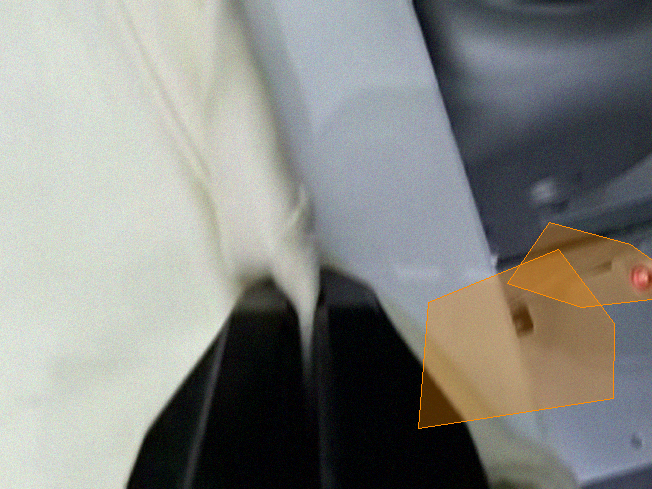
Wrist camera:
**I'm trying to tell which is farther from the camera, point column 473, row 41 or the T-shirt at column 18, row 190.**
point column 473, row 41

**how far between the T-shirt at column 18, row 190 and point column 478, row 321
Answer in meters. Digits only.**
0.103

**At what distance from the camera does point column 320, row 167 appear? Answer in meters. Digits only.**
0.102

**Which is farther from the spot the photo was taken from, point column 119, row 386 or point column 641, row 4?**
point column 641, row 4

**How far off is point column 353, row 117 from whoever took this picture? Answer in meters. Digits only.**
0.107

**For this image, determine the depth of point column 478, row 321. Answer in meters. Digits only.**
0.096

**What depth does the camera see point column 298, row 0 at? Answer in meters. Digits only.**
0.114

